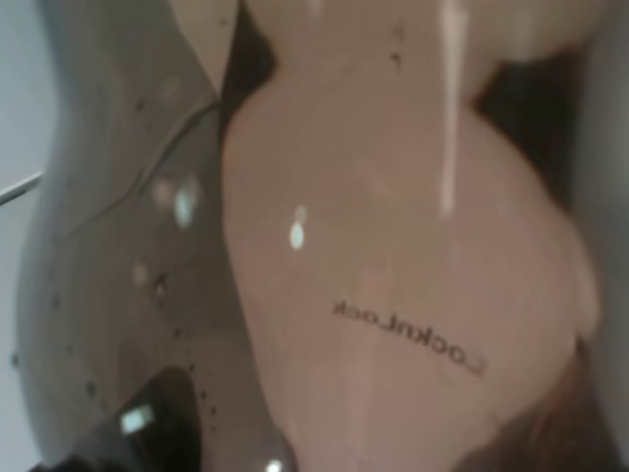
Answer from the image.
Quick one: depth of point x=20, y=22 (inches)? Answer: Point x=20, y=22 appears at a camera distance of 18.0in.
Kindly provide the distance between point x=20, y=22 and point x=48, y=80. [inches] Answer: The 3D distance between point x=20, y=22 and point x=48, y=80 comes to 2.0in.
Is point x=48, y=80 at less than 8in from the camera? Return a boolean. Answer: false
